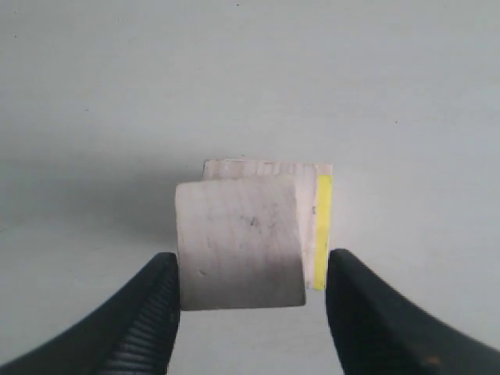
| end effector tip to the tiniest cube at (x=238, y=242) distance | 13 millimeters |
